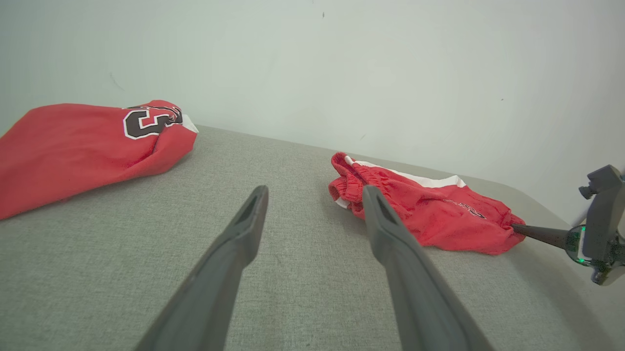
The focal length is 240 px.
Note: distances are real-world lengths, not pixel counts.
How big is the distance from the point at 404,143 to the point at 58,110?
67.5cm

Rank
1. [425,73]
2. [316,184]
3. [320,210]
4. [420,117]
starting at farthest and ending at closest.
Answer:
1. [420,117]
2. [425,73]
3. [316,184]
4. [320,210]

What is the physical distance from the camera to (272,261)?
206mm

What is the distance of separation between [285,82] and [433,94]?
0.376 meters

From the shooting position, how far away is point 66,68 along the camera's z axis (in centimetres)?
43.9

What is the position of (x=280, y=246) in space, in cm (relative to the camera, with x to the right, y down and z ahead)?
(-3.0, 7.2, 21.9)

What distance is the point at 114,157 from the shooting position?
23.2 cm

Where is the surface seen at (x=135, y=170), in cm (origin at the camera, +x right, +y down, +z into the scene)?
(-17.4, 0.2, 23.1)

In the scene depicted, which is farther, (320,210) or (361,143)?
(361,143)

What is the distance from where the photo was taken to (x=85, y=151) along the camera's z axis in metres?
0.220

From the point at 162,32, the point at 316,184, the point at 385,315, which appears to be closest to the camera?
the point at 385,315

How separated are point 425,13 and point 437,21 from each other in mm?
37

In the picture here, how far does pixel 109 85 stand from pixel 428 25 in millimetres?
694

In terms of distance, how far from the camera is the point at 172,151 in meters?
0.266

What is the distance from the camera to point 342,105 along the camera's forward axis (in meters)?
0.576

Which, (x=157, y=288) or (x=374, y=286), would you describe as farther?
(x=374, y=286)

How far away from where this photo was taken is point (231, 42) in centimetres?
47.3

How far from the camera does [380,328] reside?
0.186 m

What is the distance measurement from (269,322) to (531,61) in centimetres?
85.3

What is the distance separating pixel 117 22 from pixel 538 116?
1.086 m

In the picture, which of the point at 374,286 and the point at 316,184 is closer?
the point at 374,286

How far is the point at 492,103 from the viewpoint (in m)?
0.649

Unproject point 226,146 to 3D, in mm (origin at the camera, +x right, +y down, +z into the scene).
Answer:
(-129, -33, 357)
